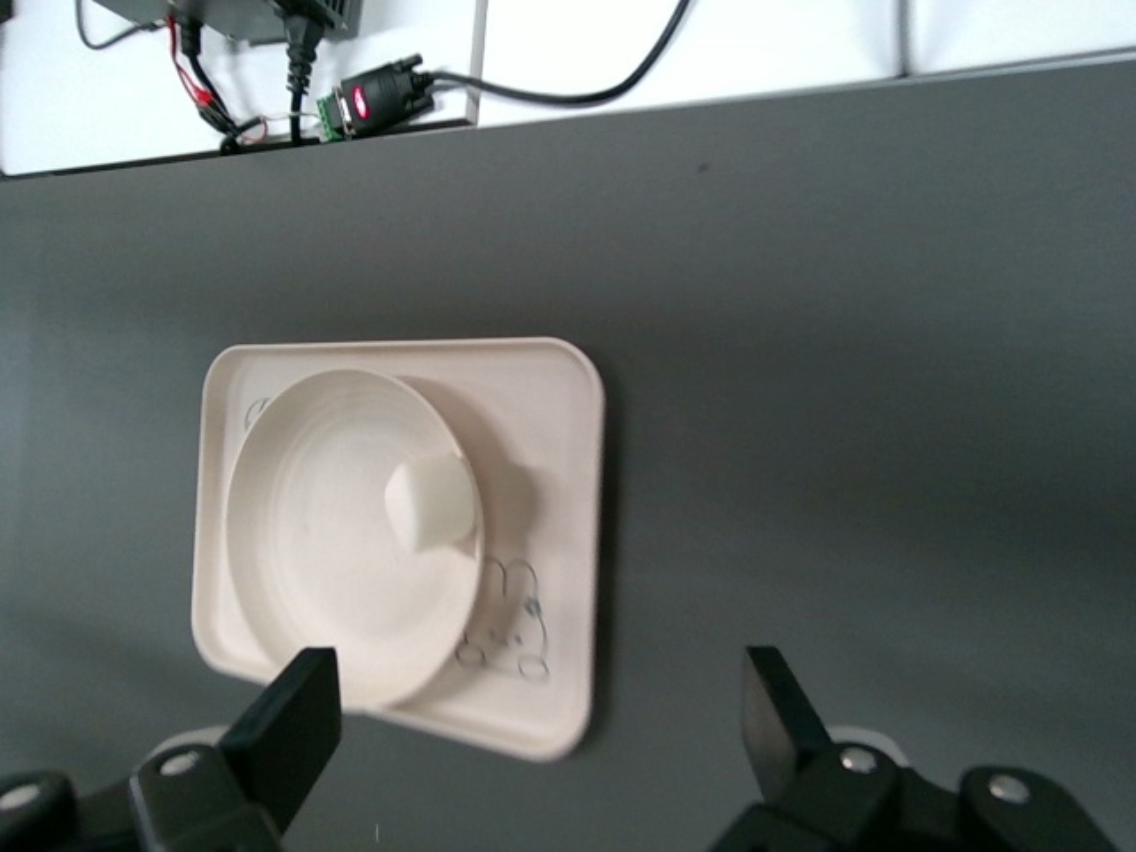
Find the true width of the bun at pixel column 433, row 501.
5.3 centimetres
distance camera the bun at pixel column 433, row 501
37.5 centimetres
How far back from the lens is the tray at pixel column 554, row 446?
37.5 centimetres
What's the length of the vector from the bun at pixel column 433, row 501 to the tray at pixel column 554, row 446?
7.2 centimetres
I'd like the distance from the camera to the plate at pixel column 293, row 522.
45.7 centimetres
